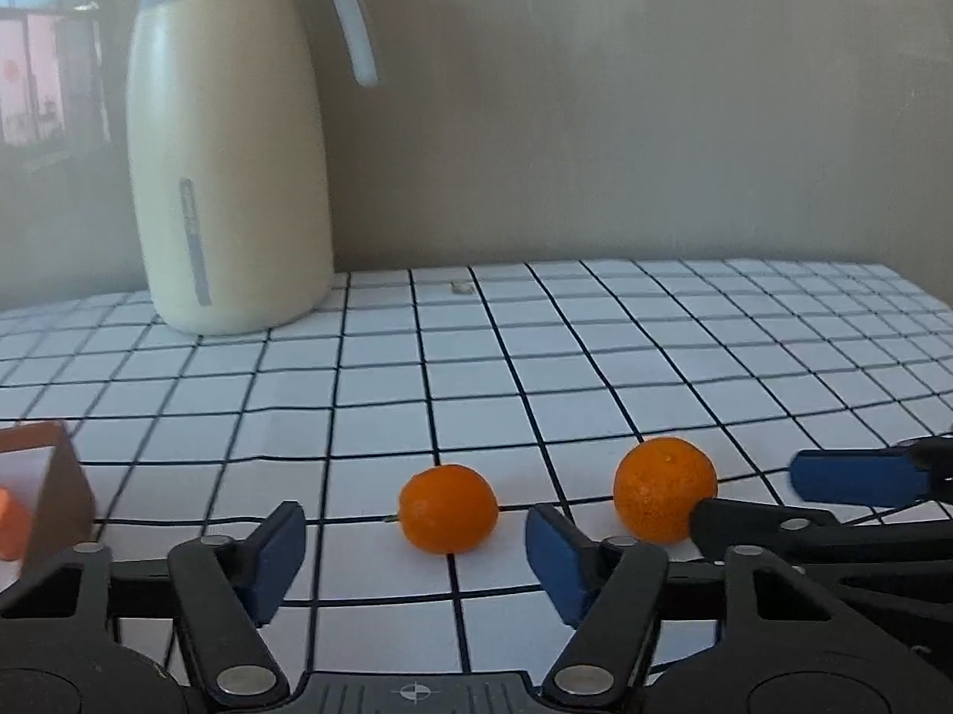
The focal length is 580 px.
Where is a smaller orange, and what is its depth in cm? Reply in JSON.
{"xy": [449, 508], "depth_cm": 19.0}
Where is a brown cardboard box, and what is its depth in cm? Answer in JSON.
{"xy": [59, 499], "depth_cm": 17.8}
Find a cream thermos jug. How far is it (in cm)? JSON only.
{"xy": [229, 153], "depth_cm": 30.7}
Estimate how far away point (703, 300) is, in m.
0.39
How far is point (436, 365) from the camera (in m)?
0.32
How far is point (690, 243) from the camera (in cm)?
47.8
